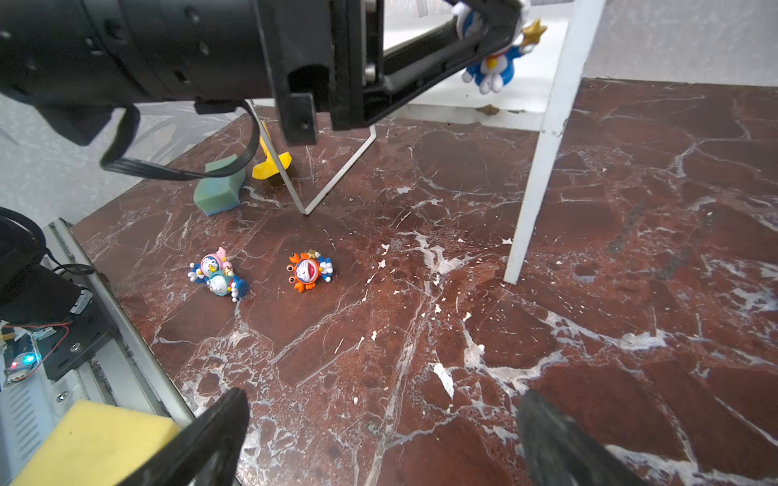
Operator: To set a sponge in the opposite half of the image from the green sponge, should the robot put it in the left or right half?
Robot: right
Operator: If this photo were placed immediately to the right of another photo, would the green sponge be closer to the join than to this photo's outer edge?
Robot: yes
